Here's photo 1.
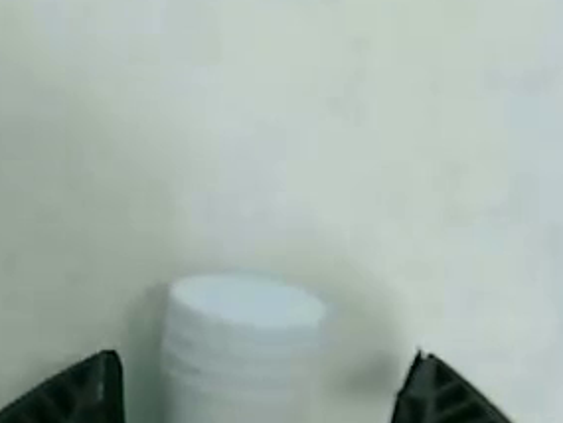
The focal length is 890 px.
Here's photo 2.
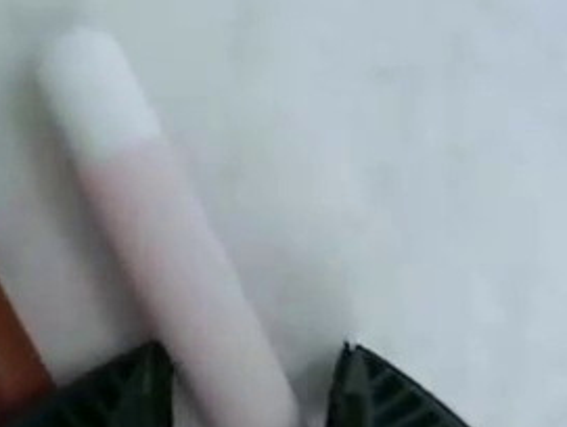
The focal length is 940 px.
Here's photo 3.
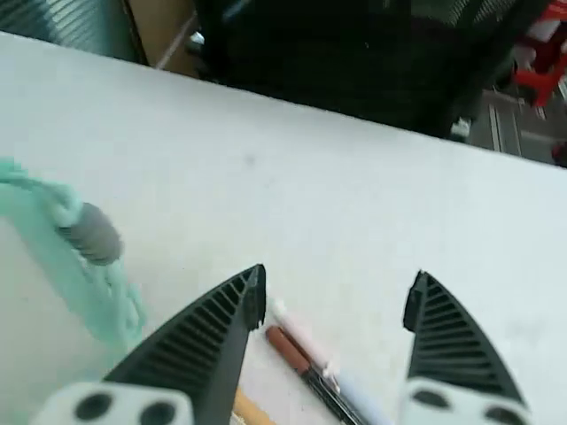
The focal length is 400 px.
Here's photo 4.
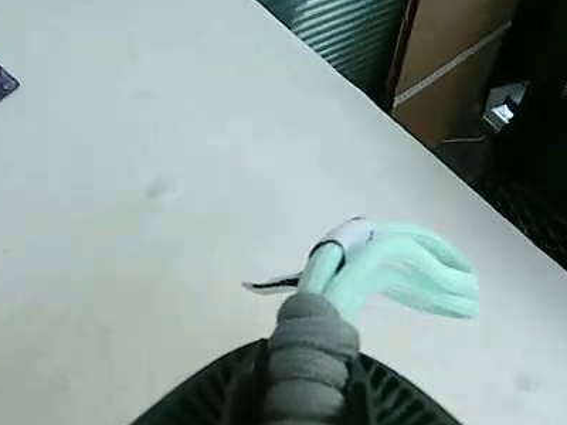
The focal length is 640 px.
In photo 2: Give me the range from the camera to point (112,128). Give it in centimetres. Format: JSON {"answer_cm": 12.6}
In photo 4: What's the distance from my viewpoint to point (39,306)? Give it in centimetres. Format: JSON {"answer_cm": 37.9}
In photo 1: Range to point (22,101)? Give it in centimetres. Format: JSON {"answer_cm": 13.0}
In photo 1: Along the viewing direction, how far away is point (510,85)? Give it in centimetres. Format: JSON {"answer_cm": 14.2}
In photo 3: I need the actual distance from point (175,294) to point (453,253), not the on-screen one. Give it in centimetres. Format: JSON {"answer_cm": 24.9}
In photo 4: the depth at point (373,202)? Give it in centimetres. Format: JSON {"answer_cm": 47.0}
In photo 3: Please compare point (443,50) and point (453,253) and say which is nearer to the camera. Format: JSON {"answer": "point (453,253)"}
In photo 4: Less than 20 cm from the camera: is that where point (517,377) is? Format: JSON {"answer": false}
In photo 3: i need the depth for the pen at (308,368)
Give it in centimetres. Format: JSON {"answer_cm": 28.4}
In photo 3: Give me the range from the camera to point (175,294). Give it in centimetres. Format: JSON {"answer_cm": 31.5}
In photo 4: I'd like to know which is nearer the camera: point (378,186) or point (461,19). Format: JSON {"answer": "point (378,186)"}
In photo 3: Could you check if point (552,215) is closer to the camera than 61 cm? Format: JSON {"answer": true}
